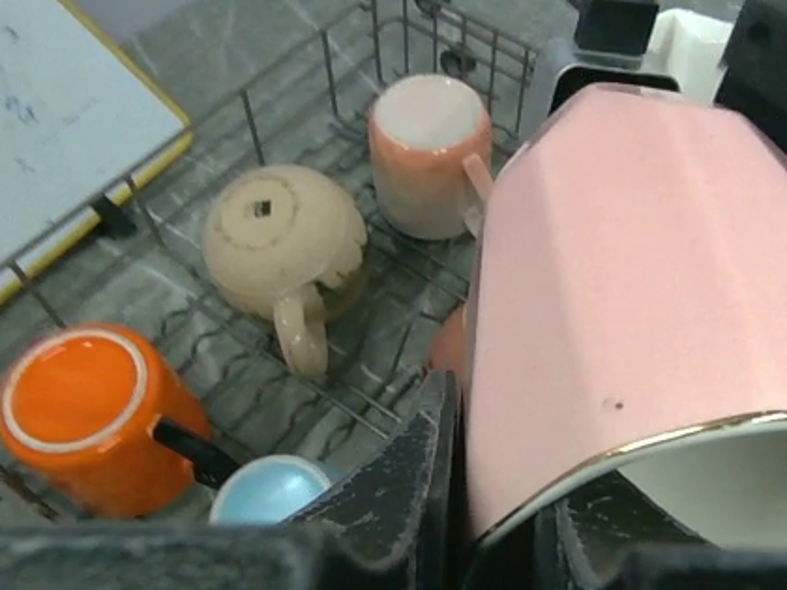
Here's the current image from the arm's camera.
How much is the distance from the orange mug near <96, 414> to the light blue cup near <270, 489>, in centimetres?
roughly 10.7 cm
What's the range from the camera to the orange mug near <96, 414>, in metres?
Its depth is about 0.370 m.
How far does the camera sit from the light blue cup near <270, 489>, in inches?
That's 13.4 in.
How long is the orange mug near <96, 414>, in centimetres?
That's around 11.5 cm.
